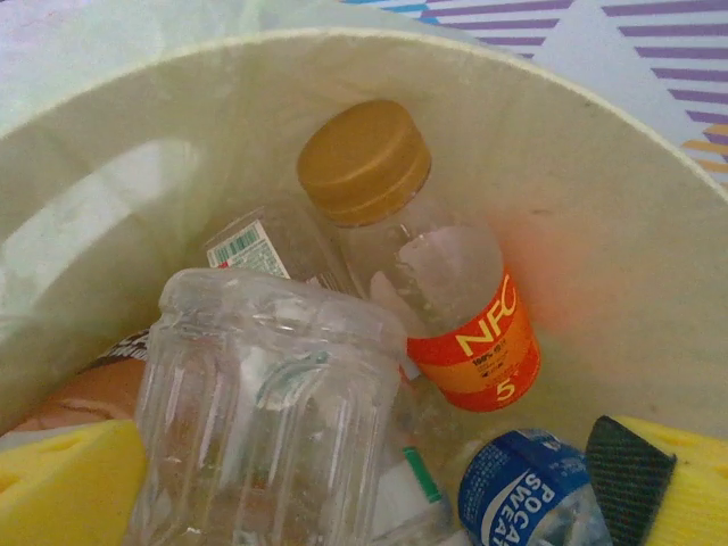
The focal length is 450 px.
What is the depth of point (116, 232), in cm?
14.3
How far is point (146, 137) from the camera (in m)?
0.122
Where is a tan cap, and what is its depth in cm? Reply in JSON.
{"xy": [365, 164], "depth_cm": 13.0}
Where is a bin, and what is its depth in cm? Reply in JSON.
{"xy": [127, 165], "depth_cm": 12.6}
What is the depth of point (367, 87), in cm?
13.4
